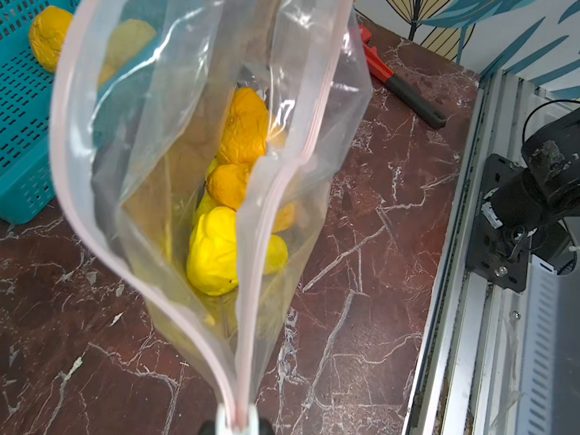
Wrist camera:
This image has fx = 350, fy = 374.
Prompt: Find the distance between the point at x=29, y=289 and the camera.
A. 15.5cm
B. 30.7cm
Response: B. 30.7cm

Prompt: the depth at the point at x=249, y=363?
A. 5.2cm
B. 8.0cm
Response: B. 8.0cm

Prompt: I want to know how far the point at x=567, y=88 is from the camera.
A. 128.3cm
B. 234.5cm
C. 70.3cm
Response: C. 70.3cm

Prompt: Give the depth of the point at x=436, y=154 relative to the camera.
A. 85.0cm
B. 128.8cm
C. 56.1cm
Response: C. 56.1cm

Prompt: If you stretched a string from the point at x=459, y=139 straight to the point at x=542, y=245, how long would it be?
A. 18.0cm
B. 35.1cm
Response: A. 18.0cm

